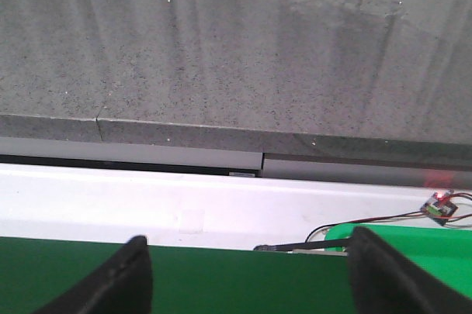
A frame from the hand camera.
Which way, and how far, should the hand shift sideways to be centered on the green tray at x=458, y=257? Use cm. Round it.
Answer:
right: 25 centimetres
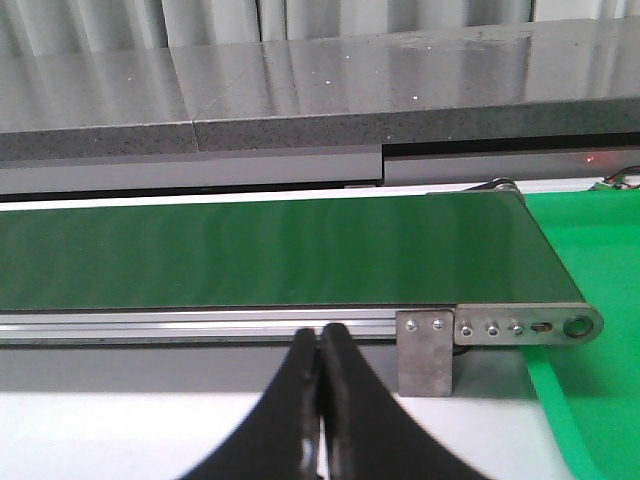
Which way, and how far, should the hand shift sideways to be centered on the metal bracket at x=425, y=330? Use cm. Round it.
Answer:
right: 6 centimetres
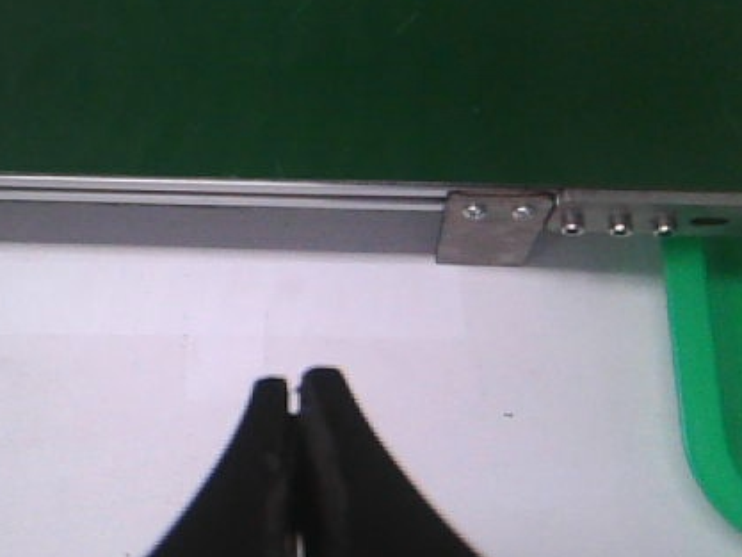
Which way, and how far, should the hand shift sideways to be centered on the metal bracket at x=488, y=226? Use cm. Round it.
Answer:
right: 6 centimetres
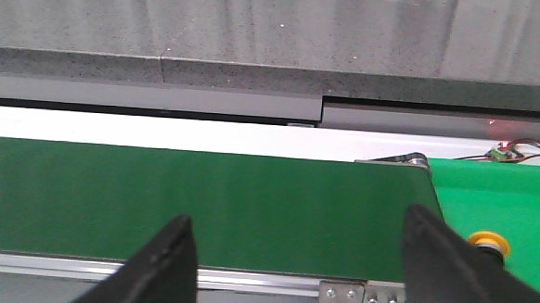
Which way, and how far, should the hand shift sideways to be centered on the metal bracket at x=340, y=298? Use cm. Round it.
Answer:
right: 3 centimetres
